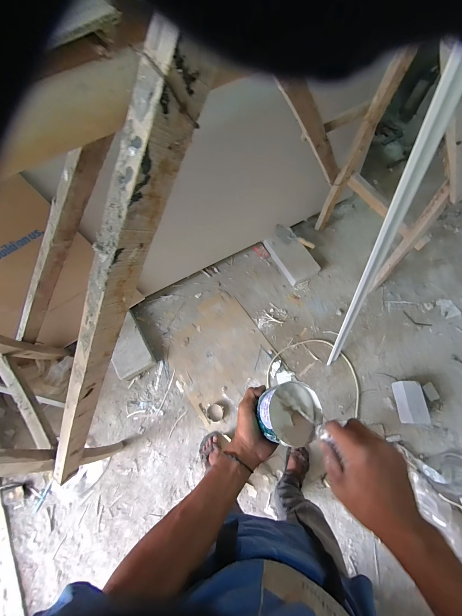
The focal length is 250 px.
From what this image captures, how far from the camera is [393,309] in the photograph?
156.5 centimetres

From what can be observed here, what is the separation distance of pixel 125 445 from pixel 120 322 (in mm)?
1139

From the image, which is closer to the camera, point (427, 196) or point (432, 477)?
point (427, 196)

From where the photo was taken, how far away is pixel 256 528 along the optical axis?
0.45m

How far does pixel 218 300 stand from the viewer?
5.223 ft

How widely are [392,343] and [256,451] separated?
4.596ft

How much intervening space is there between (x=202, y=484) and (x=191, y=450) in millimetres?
1009

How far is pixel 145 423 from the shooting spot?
133.4cm

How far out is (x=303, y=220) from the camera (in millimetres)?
1768

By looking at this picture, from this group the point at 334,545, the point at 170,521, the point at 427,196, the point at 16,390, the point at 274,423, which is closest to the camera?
the point at 170,521

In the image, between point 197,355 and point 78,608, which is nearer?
point 78,608

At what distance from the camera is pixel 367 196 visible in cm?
136.7

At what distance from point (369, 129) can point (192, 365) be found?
4.637ft

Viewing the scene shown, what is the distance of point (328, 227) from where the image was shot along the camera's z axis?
1.79m

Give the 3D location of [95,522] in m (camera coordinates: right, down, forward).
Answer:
(-0.634, 1.004, 1.170)

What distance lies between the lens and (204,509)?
0.38 metres

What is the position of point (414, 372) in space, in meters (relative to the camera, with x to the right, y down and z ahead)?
(1.051, 0.372, 1.438)

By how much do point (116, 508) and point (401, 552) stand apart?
1370mm

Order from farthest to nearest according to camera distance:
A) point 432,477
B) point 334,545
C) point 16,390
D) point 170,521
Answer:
1. point 432,477
2. point 16,390
3. point 334,545
4. point 170,521

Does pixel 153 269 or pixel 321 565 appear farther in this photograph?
pixel 153 269

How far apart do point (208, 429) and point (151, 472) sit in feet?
1.12

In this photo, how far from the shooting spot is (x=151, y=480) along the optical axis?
124.4cm

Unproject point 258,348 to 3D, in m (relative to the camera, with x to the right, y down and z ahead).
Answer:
(0.162, 0.240, 1.480)
